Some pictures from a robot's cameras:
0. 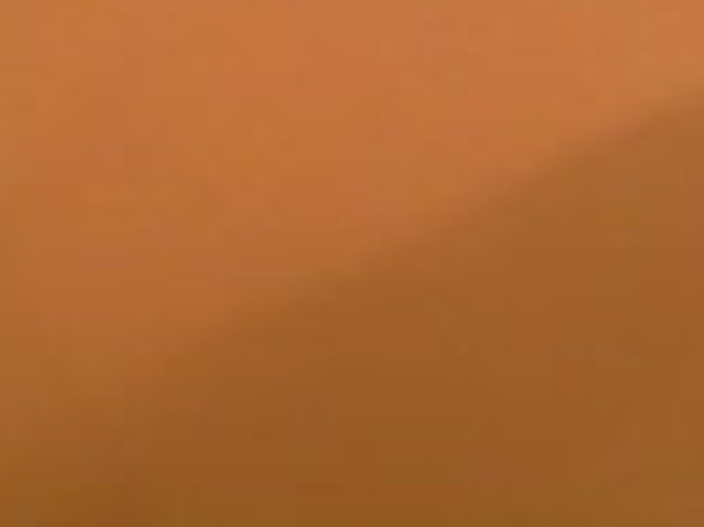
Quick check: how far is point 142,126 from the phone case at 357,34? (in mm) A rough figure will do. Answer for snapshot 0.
18 mm

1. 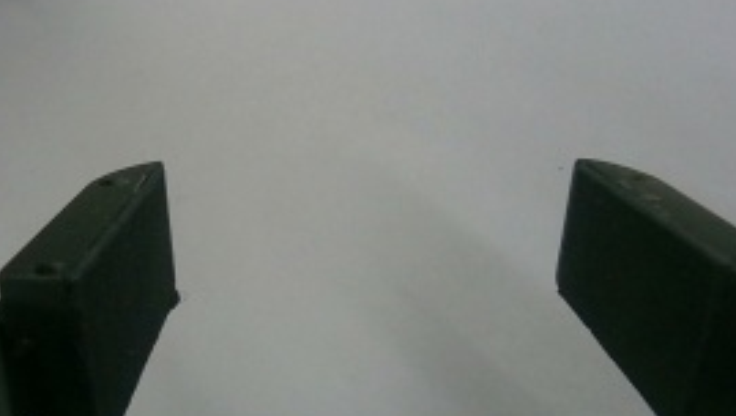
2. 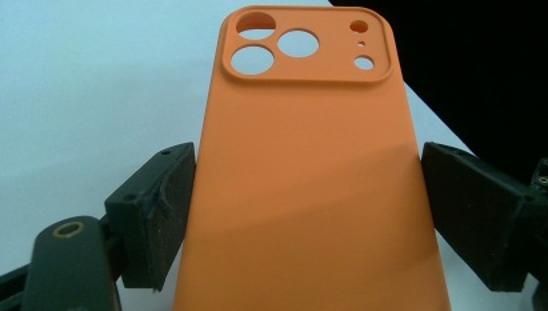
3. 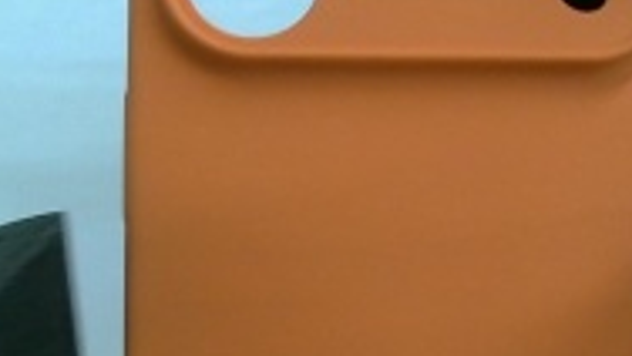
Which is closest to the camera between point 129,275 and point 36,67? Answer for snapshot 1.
point 129,275

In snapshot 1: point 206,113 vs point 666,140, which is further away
point 206,113

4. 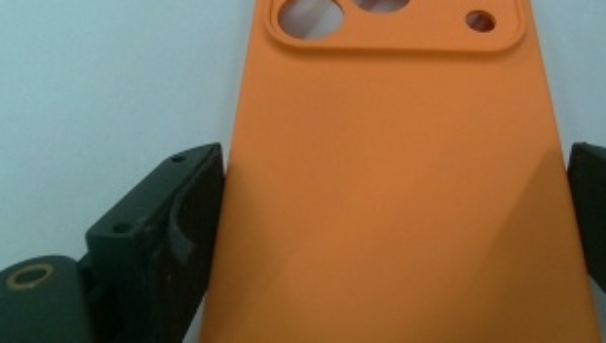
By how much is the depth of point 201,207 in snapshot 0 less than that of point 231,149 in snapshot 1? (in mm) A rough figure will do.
137 mm

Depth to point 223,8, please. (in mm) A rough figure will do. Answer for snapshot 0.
91 mm

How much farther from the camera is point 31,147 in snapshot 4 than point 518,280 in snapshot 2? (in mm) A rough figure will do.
54 mm

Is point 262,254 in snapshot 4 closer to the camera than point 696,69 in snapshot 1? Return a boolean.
true

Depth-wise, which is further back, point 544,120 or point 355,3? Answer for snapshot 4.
point 355,3

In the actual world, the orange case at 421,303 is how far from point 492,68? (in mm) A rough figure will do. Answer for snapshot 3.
28 mm

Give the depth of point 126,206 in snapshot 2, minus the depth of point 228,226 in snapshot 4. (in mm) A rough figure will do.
-22 mm

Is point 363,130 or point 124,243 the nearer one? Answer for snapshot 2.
point 124,243

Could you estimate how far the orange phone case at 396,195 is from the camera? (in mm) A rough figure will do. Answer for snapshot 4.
82 mm

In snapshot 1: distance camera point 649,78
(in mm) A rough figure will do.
194 mm

